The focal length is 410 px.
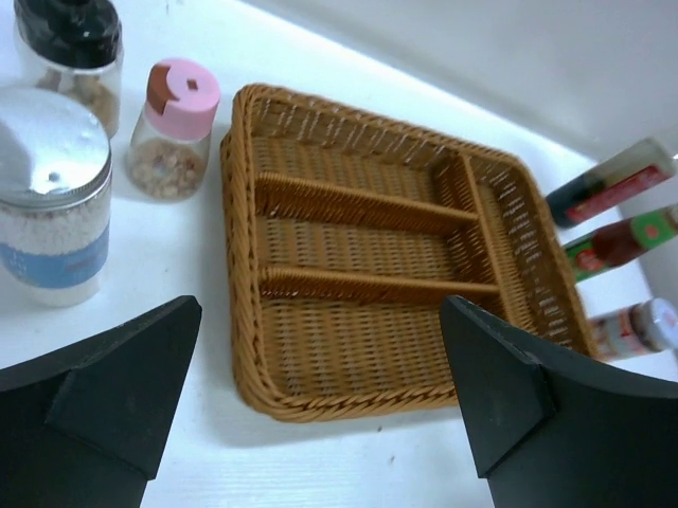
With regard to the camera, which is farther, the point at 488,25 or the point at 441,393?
the point at 488,25

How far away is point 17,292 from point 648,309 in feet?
2.058

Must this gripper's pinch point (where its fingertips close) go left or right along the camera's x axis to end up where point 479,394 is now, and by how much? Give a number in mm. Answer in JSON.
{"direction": "right", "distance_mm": 45}

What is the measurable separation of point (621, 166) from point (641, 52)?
8.52 inches

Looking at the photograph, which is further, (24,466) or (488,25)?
(488,25)

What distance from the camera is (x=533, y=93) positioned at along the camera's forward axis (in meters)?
0.694

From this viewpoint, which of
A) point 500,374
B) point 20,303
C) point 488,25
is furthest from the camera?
point 488,25

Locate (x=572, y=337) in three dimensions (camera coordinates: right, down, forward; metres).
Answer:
(0.274, 0.088, 0.464)

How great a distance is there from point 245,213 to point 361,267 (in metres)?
0.145

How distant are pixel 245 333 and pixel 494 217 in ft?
1.309

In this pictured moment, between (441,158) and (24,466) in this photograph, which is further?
(441,158)

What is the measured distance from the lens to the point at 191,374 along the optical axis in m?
0.308

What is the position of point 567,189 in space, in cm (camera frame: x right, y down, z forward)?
(35.1, -10.4, 61.0)

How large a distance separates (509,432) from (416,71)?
2.135ft

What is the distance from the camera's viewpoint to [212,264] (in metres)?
0.351

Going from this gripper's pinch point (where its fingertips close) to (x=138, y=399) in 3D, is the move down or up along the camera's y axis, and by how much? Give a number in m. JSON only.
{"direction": "down", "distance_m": 0.020}

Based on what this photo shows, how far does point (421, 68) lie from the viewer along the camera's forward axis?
643 mm

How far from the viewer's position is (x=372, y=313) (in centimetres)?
39.5

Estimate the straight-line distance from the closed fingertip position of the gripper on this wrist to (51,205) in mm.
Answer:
126

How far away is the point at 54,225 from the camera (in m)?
0.189

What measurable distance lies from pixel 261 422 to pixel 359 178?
27.5cm

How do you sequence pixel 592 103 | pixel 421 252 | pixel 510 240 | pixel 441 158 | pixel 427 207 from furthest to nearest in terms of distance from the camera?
pixel 592 103 → pixel 510 240 → pixel 441 158 → pixel 421 252 → pixel 427 207

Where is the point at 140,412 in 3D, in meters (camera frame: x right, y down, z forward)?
(-0.050, 0.040, 0.107)

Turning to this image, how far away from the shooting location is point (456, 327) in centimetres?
13.3

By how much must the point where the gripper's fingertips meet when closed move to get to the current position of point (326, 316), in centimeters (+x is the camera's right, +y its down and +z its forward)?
(0.1, 3.4, 22.1)

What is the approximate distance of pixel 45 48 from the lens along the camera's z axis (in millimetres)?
255

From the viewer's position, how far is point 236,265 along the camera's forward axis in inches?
12.25
